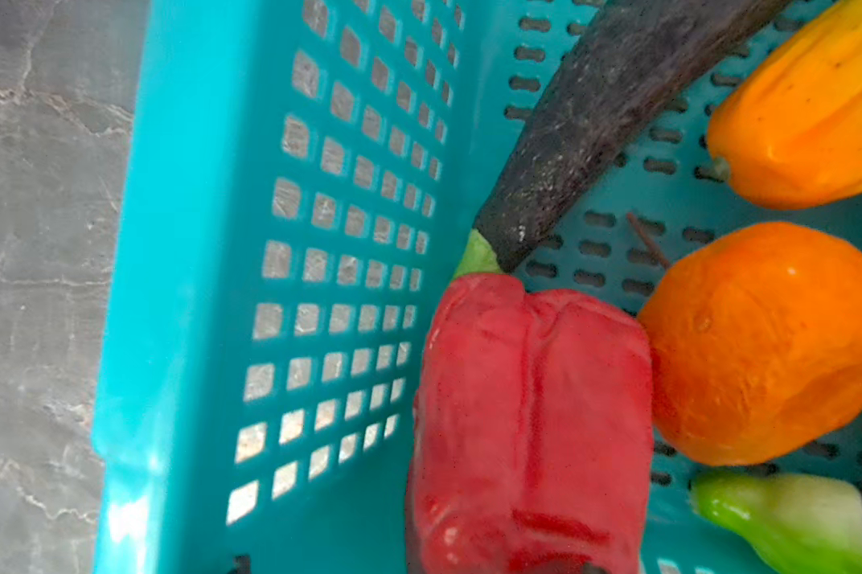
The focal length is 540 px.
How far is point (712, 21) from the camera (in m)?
0.14
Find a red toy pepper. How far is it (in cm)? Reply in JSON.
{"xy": [527, 444], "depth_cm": 11.0}
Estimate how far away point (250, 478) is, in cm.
10.1
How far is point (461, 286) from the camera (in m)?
0.13
